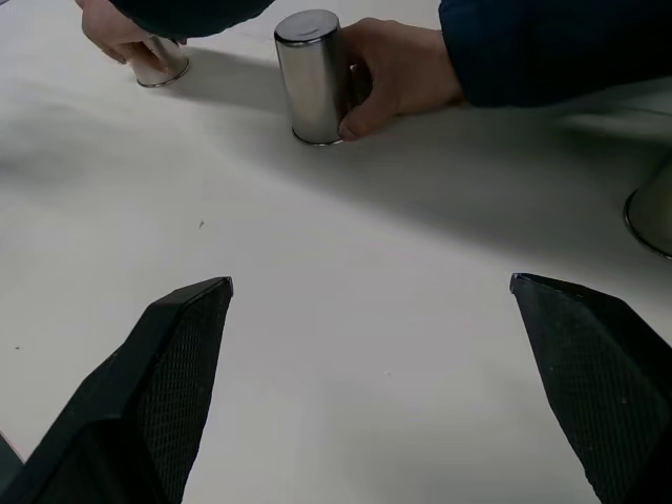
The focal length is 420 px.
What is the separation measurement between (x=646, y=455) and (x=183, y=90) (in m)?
0.444

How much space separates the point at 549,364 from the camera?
0.086 meters

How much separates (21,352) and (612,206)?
1.212ft

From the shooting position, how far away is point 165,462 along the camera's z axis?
2.53 inches

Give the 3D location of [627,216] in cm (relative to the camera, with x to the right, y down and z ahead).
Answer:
(17.3, -2.0, 23.9)

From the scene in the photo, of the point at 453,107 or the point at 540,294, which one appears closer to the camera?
the point at 540,294

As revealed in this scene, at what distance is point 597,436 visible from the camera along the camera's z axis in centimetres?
7.1

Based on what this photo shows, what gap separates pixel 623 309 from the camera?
7.4 cm

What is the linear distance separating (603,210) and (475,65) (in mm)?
123

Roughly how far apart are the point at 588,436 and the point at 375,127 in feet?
0.914

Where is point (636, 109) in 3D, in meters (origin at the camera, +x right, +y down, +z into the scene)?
(0.217, -0.101, 0.290)

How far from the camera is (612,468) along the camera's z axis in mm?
67

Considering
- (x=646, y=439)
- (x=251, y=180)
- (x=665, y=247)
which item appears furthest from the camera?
(x=251, y=180)

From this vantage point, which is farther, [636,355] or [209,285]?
[209,285]

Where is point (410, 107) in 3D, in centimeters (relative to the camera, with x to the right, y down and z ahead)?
(6.1, -11.0, 31.6)

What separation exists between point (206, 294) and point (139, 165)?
30.6cm

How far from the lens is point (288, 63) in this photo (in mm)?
293

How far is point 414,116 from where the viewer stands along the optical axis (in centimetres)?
33.0

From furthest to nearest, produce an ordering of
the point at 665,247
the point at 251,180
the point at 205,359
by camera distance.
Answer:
the point at 251,180
the point at 665,247
the point at 205,359

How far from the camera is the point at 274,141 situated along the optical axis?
1.120 ft

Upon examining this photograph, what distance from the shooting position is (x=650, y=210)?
9.04 inches
